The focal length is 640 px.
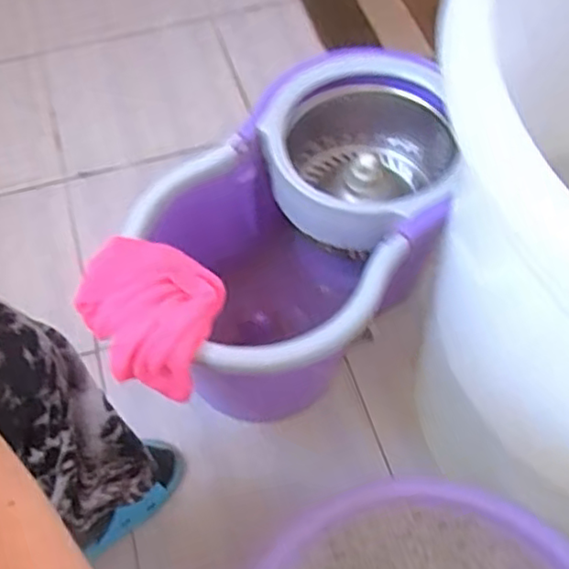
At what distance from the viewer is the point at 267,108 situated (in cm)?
74.8

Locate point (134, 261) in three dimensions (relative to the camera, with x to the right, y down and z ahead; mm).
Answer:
(-137, -19, 588)

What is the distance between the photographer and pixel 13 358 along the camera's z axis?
11.72 inches

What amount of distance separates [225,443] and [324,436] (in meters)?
0.120

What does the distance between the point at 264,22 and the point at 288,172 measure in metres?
0.633

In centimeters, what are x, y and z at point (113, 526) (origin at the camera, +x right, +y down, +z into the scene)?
(-18.2, 25.7, 65.0)

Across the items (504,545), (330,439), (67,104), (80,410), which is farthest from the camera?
(67,104)

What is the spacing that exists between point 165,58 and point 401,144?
1.658 feet

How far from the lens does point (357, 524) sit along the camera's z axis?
59.7 cm

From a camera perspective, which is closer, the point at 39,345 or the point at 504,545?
the point at 39,345

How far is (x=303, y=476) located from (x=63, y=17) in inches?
36.33

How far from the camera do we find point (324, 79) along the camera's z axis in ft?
2.506

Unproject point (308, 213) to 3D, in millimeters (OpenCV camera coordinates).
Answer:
(24, -71, 684)

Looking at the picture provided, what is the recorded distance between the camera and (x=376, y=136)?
862mm

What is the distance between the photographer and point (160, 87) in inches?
44.44

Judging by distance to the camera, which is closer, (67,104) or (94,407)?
(94,407)

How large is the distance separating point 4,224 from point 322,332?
0.622 metres

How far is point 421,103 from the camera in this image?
775 mm

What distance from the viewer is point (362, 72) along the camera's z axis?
766 millimetres

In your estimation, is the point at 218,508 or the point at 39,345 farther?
the point at 218,508

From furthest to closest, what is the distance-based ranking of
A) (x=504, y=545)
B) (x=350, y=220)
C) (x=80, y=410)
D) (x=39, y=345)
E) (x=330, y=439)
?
1. (x=330, y=439)
2. (x=350, y=220)
3. (x=504, y=545)
4. (x=80, y=410)
5. (x=39, y=345)

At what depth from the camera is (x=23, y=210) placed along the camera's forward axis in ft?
3.218

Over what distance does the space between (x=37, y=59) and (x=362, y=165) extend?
2.290 ft
